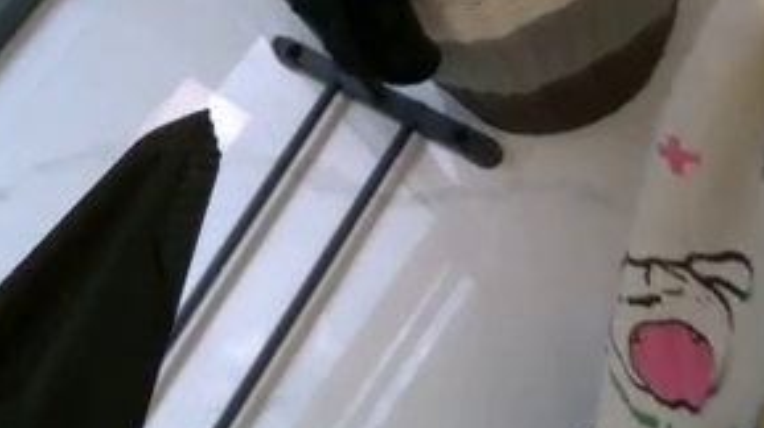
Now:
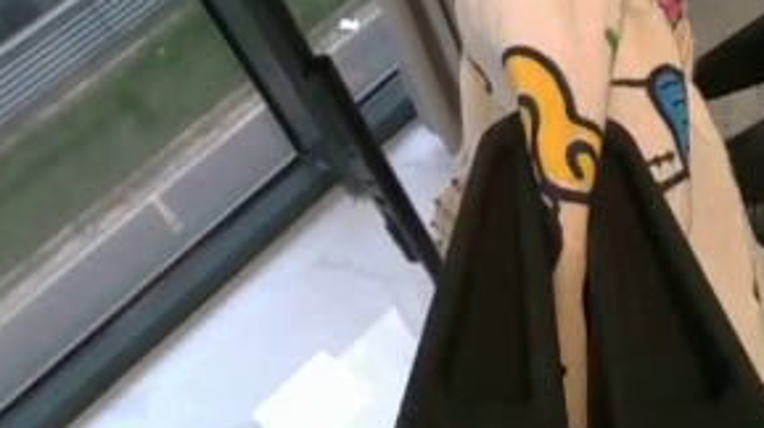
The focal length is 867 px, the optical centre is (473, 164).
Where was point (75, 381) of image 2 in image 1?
out of view
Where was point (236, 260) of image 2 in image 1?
out of view
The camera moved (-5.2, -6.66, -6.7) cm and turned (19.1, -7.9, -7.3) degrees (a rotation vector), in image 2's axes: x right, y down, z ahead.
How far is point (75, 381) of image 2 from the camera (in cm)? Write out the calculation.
Match in image 1: out of view, so can't triangulate
Depth ≈ 151.7 cm
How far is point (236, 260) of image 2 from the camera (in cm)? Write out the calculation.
Match in image 1: out of view, so can't triangulate
Depth ≈ 164.3 cm
